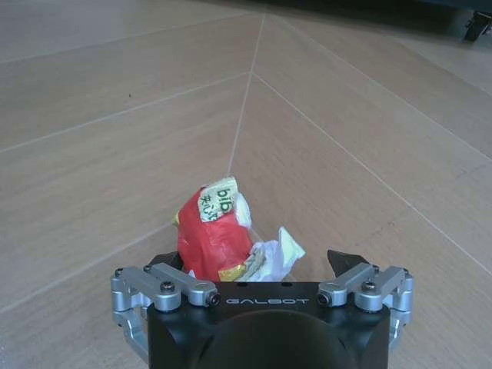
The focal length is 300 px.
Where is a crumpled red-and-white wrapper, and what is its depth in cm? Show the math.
Position in the image: (220, 234)
Opposite edges: (177, 245), (251, 219)
Apparent size = √((251 - 177)² + (245 - 219)²) = 78 px
Physical size ≈ 4.5 cm
Distance = focal length × physical size / apparent size = 300 × 4.5 / 78 = 17.3 cm
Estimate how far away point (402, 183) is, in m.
0.290
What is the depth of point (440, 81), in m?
0.422
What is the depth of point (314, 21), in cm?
49.2
